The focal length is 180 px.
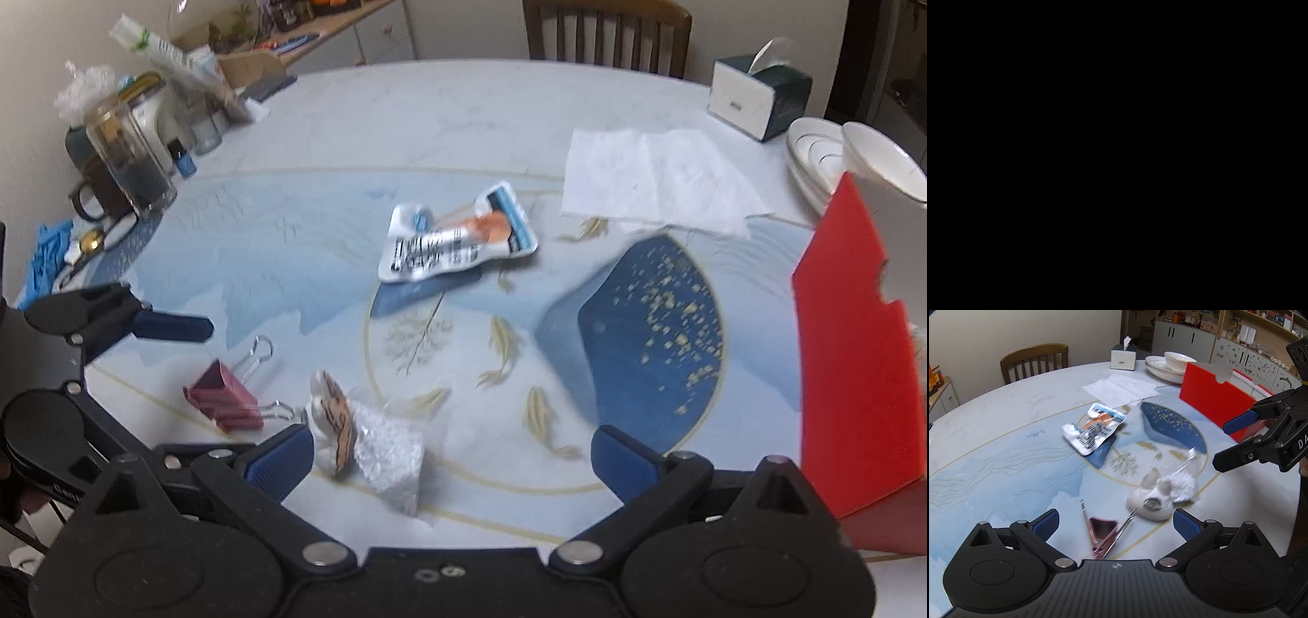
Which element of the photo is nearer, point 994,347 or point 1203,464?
point 1203,464

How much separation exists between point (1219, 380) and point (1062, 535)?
623mm

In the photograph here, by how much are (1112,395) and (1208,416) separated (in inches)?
9.60

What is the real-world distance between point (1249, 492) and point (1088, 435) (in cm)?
29.3

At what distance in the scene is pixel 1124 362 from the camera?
0.544 metres

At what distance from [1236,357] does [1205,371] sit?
183.3 centimetres

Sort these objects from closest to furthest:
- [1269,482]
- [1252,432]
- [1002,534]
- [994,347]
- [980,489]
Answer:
1. [1002,534]
2. [980,489]
3. [1269,482]
4. [1252,432]
5. [994,347]

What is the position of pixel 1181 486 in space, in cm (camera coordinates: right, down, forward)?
(7.8, 2.2, 20.4)

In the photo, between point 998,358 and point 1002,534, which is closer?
point 1002,534

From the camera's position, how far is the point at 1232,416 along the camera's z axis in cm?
31.9

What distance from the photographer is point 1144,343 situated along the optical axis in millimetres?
2362

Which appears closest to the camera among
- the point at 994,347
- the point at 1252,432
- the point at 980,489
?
the point at 980,489

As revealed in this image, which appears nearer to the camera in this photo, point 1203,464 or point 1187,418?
point 1203,464

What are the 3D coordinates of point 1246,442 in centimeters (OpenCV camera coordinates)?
(10.8, -2.1, 11.8)

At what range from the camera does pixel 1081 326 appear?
950 mm

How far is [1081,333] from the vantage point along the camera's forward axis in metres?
0.990

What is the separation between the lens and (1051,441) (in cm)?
29.2

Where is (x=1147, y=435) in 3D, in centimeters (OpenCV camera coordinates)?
(5.6, -5.7, 31.4)

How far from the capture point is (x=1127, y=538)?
0.190 metres

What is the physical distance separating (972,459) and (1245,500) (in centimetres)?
48.8

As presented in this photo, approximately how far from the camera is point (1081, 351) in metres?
1.107

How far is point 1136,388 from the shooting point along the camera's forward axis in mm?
453

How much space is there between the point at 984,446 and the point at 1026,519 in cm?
19.8
